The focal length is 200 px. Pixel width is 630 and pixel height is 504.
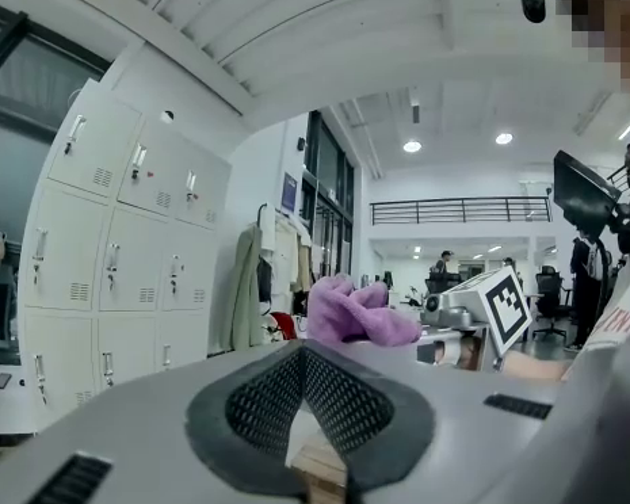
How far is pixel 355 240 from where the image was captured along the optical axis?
18.466ft

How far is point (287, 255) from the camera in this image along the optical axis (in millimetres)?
1897

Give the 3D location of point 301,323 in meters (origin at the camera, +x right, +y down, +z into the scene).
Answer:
(-0.147, 0.804, 2.244)

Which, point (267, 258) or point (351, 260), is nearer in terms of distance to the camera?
point (267, 258)

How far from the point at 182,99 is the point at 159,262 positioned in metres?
1.33

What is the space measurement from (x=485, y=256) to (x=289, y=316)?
7542mm

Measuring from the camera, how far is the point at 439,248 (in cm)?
614.8

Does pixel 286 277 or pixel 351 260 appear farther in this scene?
pixel 351 260

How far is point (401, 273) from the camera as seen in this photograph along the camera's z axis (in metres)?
7.13

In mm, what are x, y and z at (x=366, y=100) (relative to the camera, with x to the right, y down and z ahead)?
(1209, -3393, 3914)

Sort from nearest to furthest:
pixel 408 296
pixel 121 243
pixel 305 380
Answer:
pixel 305 380 → pixel 121 243 → pixel 408 296

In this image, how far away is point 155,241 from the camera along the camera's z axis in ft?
2.58

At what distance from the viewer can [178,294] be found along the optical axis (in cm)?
90.3

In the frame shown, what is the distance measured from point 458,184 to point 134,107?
7.09 metres

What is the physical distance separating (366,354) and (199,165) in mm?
1216

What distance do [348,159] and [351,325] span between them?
600.0 centimetres

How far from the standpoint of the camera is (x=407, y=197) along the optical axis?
5.93m

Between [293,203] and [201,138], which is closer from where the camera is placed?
[201,138]

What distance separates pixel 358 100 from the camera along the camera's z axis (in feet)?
12.87

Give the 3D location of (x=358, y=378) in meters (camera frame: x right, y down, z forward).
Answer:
(0.017, 0.049, 0.073)

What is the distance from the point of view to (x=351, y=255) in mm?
5626

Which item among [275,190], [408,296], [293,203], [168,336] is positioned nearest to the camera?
[168,336]

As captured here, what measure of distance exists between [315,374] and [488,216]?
6.93 metres
